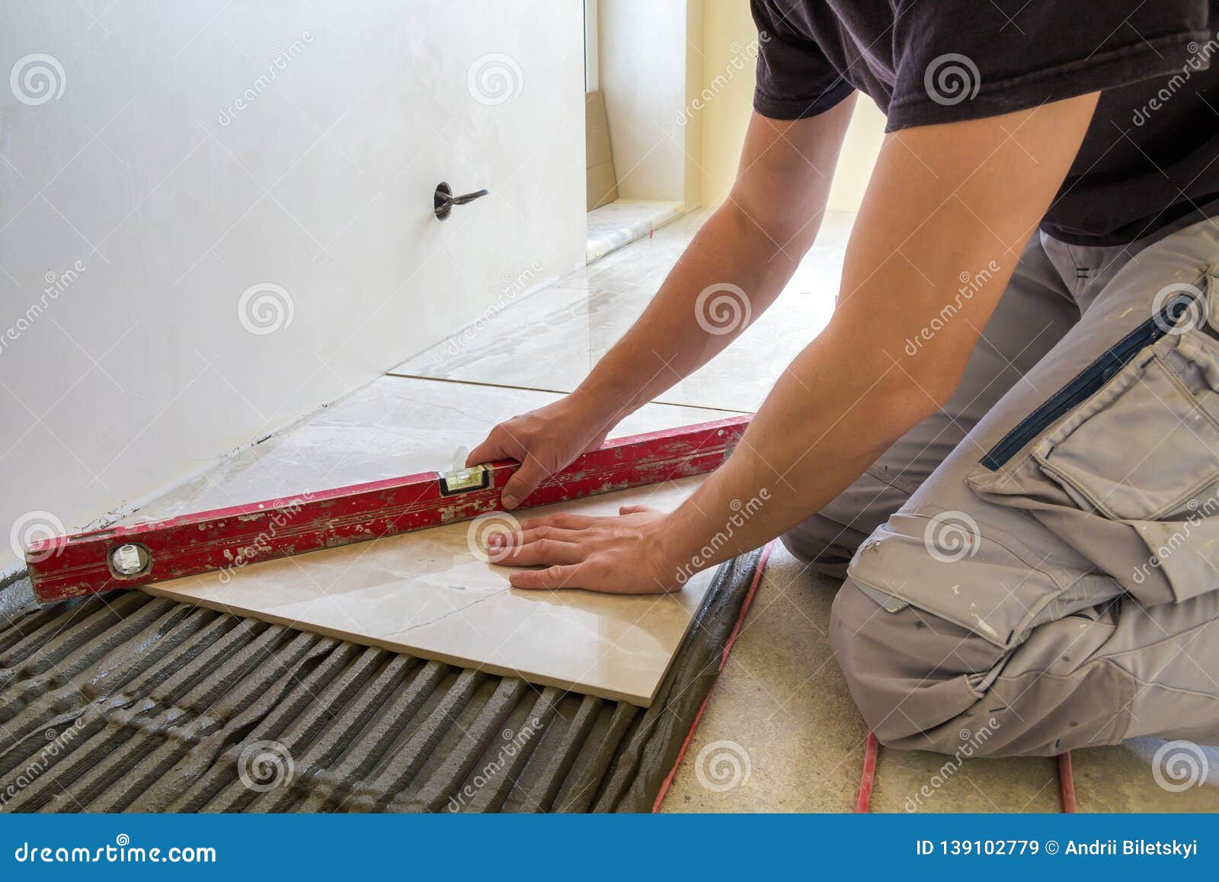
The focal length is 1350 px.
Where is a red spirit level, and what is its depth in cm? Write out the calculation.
Pixel: (357, 514)
Opposite edges: (30, 572), (743, 431)
Span in the image = sqrt((743 - 30)^2 + (572 - 431)^2) = 727 px
Real span ≈ 71.8 cm
Depth = focal length * real span / span in the image = 1350 * 71.8 / 727 = 133.3 cm
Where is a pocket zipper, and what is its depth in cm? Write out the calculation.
Pixel: (1086, 382)
Opposite edges: (984, 465), (1191, 296)
Span in the image = sqrt((1191 - 984)^2 + (465 - 296)^2) = 267 px
Real span ≈ 20.1 cm
Depth = focal length * real span / span in the image = 1350 * 20.1 / 267 = 101.6 cm
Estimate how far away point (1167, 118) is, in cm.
102.0
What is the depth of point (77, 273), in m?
1.334
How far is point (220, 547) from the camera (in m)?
1.298
